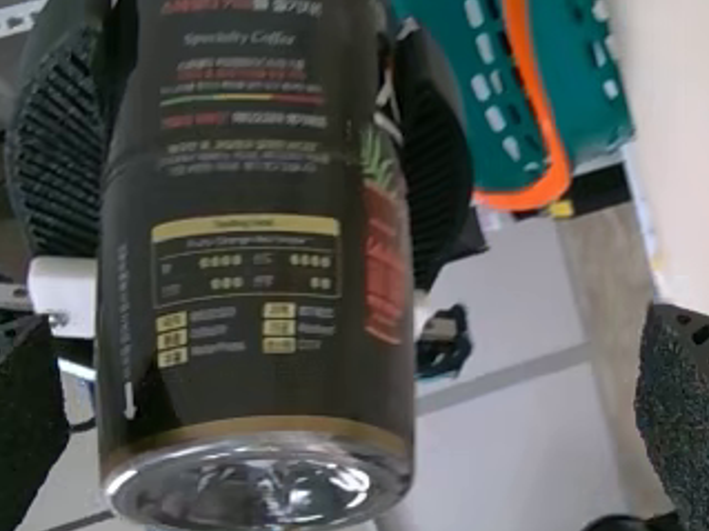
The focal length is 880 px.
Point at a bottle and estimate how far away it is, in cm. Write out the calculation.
Location: (261, 238)
Edge pixels: (101, 239), (410, 239)
Span in pixels = 410 - 101 = 309 px
Real span ≈ 6.0 cm
Distance = focal length · real span / span in pixels = 880 · 6.0 / 309 = 17.1 cm
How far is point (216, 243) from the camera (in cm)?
15.8
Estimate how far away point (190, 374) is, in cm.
15.0
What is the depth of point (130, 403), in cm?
15.3
